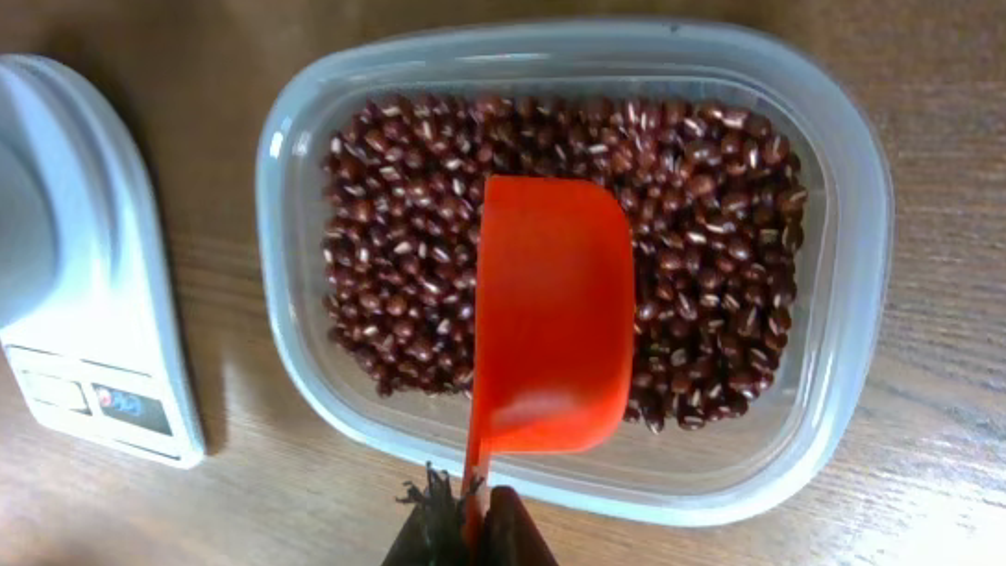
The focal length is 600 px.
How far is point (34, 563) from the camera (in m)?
0.494
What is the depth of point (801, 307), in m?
0.154
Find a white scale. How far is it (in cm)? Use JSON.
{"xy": [91, 350], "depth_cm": 33.6}
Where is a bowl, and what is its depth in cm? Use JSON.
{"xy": [703, 478], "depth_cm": 14.9}
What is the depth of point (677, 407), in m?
0.171
